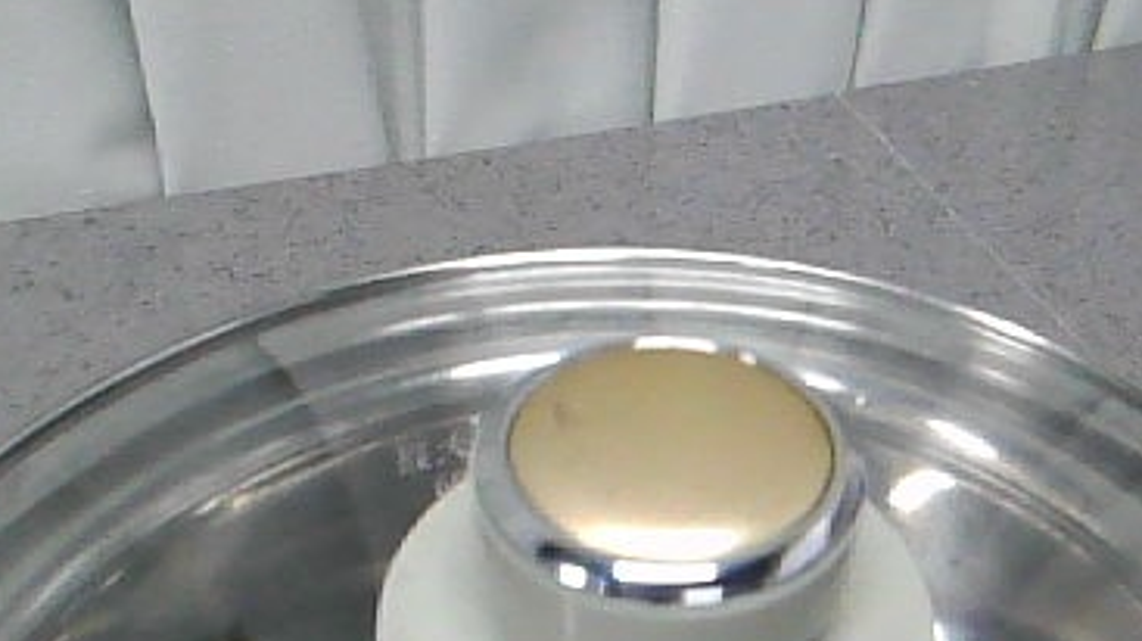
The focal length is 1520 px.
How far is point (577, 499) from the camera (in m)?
0.167
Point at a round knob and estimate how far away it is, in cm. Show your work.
Pixel: (664, 483)
Edges: (493, 547), (859, 496)
Size in the image = √((859 - 493)² + (547 - 496)²) = 370 px
Actual size ≈ 4.2 cm
Distance from the camera = focal length × actual size / size in the image = 1520 × 4.2 / 370 = 17.3 cm
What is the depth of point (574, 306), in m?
0.293
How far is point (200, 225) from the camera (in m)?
0.535
